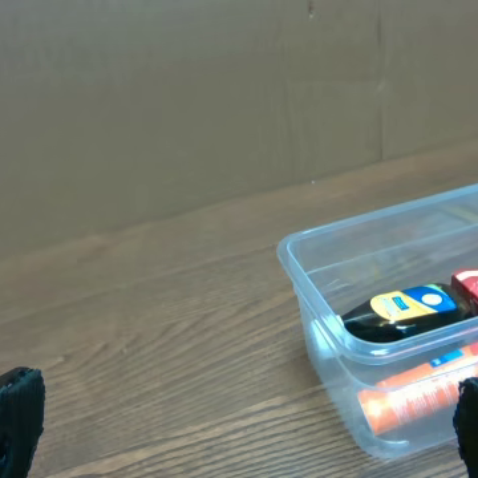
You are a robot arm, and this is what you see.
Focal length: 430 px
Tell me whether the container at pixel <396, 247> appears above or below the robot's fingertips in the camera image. above
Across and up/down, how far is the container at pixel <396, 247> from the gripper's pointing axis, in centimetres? 11.4 to the right, 7.8 down
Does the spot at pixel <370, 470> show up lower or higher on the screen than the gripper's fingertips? lower
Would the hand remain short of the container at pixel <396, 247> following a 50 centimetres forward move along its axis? no
